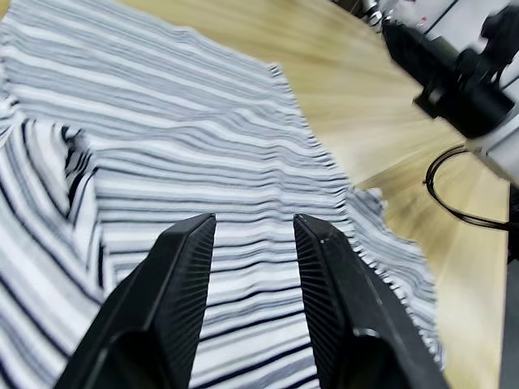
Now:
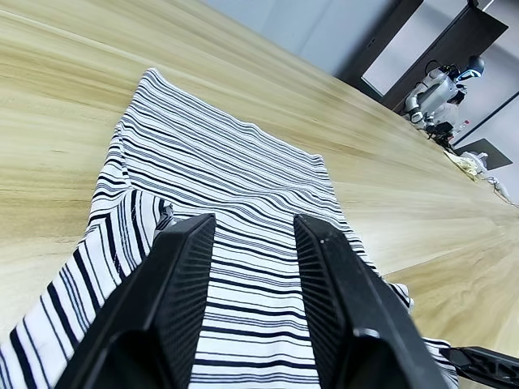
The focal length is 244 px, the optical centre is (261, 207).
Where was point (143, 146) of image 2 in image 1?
[37, 65]
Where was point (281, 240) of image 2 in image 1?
[247, 165]
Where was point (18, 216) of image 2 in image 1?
out of view
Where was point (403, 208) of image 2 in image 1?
[369, 116]
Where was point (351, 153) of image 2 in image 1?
[311, 61]
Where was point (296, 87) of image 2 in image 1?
out of view
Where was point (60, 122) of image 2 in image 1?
out of view
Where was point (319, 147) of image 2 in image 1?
[274, 56]
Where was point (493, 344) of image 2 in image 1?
[457, 231]
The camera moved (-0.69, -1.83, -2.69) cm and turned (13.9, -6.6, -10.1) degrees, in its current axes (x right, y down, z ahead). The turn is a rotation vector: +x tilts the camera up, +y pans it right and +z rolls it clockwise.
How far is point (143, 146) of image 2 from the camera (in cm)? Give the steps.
Match in image 1: (37, 65)
Lens distortion: small
Without the rotation = (37, 65) rotated by (-13.9, 6.6, 10.1) degrees = (122, 116)
Shift in y = 116 - 146 = -30 px
Pixels from centre = 116 - 207 = -91 px
Depth = (focal length * move down - pixels from centre * move ahead) / shift = (244 * (-1.83) - (-91) * (-2.69)) / (-30) = (-446.52 - 244.79) / (-30) = -691.31 / (-30) = 23.0 cm
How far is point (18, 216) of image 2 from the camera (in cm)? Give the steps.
Match in image 1: out of view, so can't triangulate
Estimated depth ~ 14.6 cm
